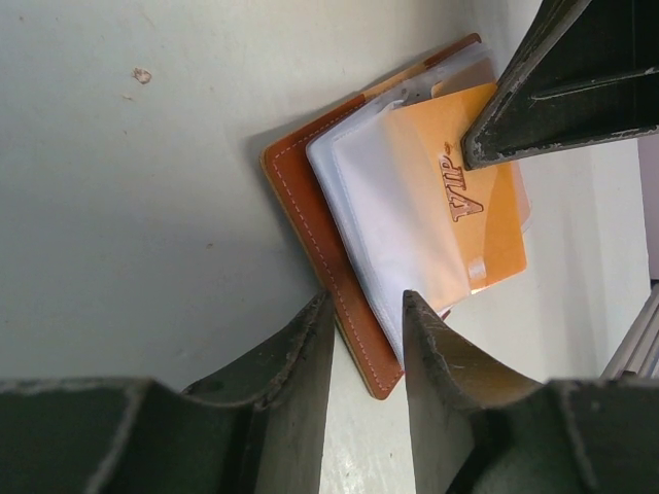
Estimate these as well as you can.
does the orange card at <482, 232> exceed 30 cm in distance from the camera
no

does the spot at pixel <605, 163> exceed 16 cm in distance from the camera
yes

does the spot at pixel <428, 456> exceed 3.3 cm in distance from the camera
yes

